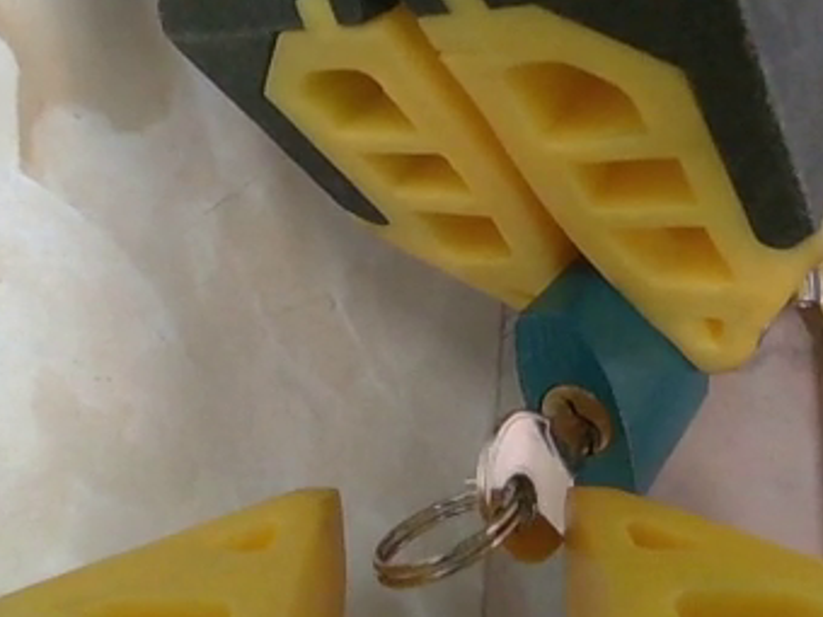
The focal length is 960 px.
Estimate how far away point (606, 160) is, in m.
0.087
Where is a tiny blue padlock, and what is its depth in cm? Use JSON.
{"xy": [582, 335], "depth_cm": 10.0}
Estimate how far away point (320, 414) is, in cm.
15.1
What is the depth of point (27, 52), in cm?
13.8
